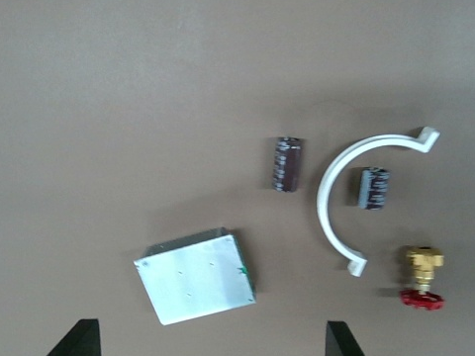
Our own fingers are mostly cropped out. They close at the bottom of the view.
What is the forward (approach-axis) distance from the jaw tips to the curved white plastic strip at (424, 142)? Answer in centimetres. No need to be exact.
28 cm
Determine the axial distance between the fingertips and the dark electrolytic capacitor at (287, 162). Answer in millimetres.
286 mm
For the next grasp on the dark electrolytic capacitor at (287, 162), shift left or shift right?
Right
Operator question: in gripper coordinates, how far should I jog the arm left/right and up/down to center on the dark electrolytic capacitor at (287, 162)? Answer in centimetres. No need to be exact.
Right 7 cm, up 8 cm
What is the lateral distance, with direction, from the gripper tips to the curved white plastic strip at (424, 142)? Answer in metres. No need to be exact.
Right 0.22 m
